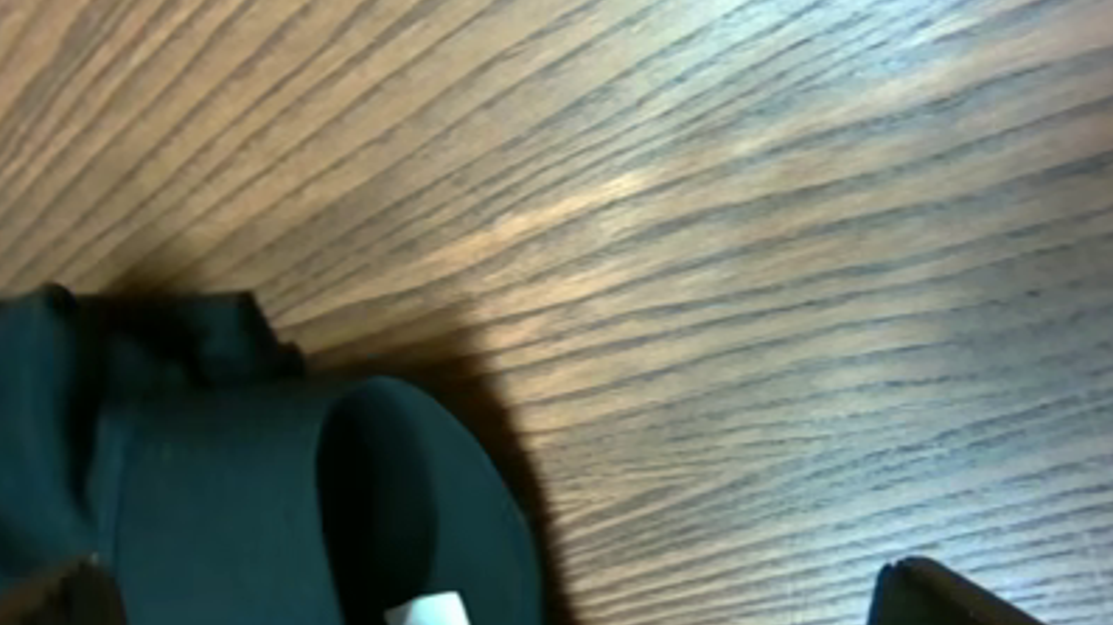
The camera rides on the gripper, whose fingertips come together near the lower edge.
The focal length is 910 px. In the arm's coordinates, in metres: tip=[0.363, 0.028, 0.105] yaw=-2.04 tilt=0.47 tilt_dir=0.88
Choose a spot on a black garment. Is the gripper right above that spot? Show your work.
Black garment: at (1, 438)
Where the gripper would land: (735, 282)
Gap right in the image: about -0.164 m
Gap up in the image: about -0.050 m
Image right, in the arm's axes = (cos(yaw), sin(yaw)) = (cos(-2.04), sin(-2.04)) = (-0.452, -0.892)
Image up, in the arm's axes = (-sin(yaw), cos(yaw)) = (0.892, -0.452)
Move = gap right * image right + gap up * image up = -0.164 * (-0.452, -0.892) + (-0.050) * (0.892, -0.452) = (0.030, 0.169) m
Target = tip + move = (0.363, 0.028) + (0.030, 0.169) = (0.393, 0.197) m
Length of the move = sqrt(0.030^2 + 0.169^2) = 0.172 m
Lined up (within 0.02 m)? 0.172 >= 0.02, so no
